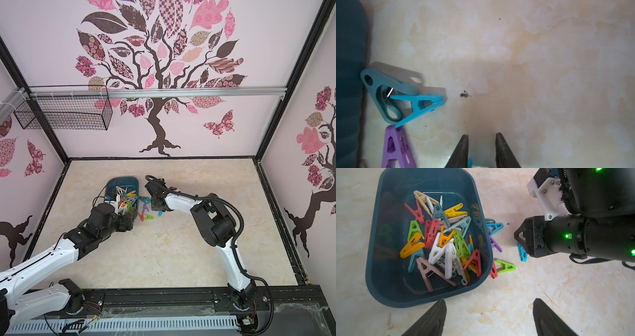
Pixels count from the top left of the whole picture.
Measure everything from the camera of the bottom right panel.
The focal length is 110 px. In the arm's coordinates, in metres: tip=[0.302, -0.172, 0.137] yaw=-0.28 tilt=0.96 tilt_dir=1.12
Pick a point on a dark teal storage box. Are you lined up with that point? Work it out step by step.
Dark teal storage box: pixel (379, 217)
Going straight down, the gripper lands at: (471, 306)
Gap right in the image: about -0.148 m
Gap up in the image: about 0.108 m
Image right, in the arm's axes = (cos(yaw), sin(yaw)) = (cos(-0.28), sin(-0.28)) = (0.961, -0.276)
Image up, in the arm's axes = (-sin(yaw), cos(yaw)) = (0.276, 0.961)
Move = gap right * image right + gap up * image up = -0.148 * (0.961, -0.276) + 0.108 * (0.276, 0.961) = (-0.112, 0.145) m
Goal = tip + move = (0.302, -0.172) + (-0.112, 0.145) = (0.190, -0.027) m
Length of the move = sqrt((-0.112)^2 + 0.145^2) = 0.183 m
Lined up (within 0.02 m)? 0.183 >= 0.02, so no
